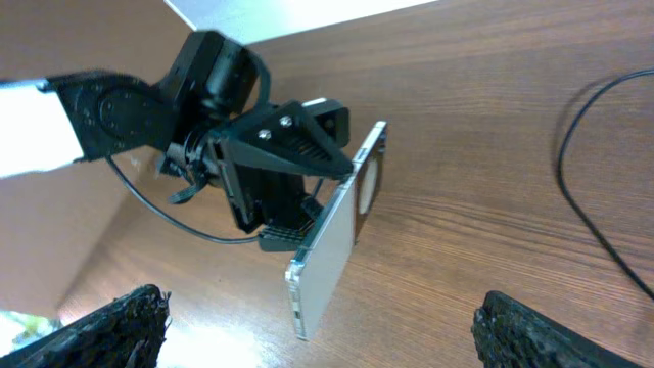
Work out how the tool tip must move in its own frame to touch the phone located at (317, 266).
Left 0.2 inches / down 1.8 inches / forward 3.0 inches
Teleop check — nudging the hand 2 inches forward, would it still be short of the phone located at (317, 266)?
Yes
